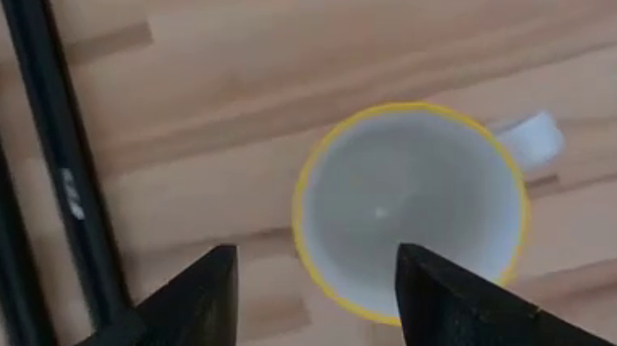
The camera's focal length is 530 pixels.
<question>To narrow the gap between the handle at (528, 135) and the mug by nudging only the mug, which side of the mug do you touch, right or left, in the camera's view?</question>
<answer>Left</answer>
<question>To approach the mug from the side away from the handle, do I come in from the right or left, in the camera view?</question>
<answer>Left</answer>
